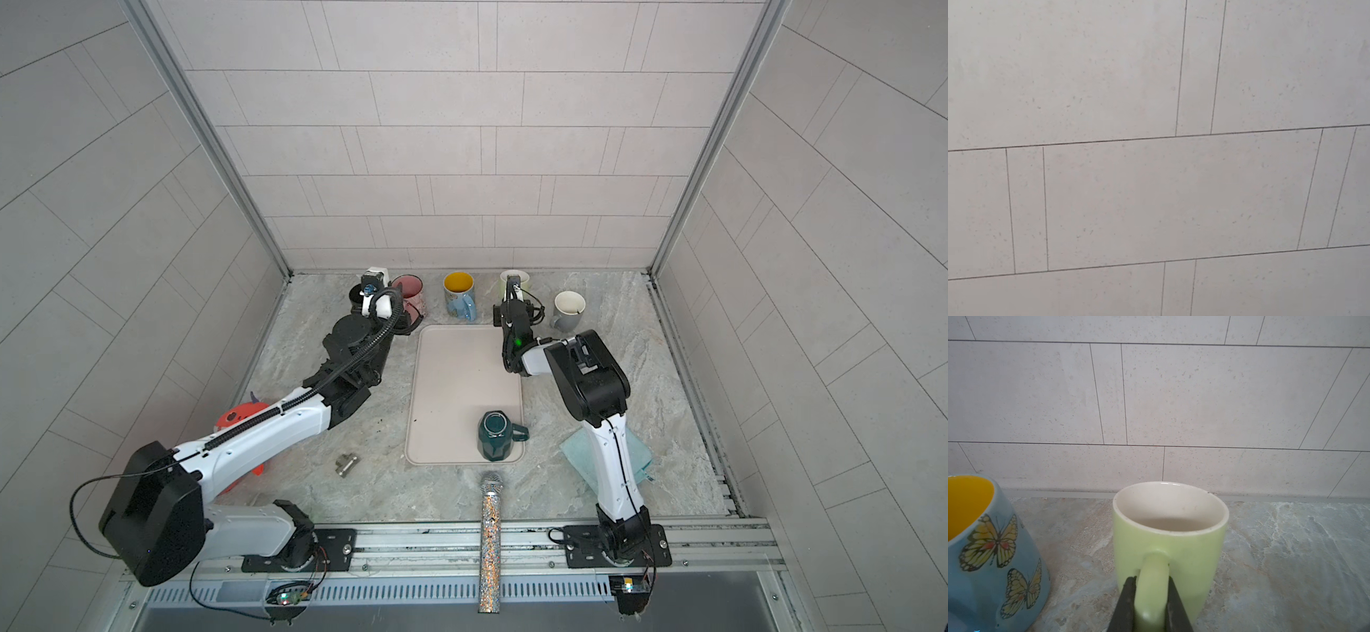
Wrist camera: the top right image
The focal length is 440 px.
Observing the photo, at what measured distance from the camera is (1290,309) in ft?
1.93

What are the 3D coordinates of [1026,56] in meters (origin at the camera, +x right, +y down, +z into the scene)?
(-0.127, -0.088, 0.424)

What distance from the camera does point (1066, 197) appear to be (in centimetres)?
46.4

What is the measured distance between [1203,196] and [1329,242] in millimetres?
174

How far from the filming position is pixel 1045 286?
0.47 metres

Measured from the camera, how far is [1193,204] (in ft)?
1.69

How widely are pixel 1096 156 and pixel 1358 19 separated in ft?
0.92

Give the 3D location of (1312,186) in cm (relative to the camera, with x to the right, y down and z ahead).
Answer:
(16.4, 3.8, 55.7)

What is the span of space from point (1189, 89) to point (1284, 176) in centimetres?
14.7

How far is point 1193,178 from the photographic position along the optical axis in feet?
1.66

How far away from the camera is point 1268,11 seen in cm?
49.4

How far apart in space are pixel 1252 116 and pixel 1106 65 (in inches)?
6.43

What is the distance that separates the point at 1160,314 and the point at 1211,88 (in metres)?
0.25

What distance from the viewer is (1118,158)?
1.556 ft

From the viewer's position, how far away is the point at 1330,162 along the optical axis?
55.6 cm

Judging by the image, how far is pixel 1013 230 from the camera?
0.45 m

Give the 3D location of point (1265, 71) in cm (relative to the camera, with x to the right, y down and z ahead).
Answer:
(9.7, -7.3, 50.8)
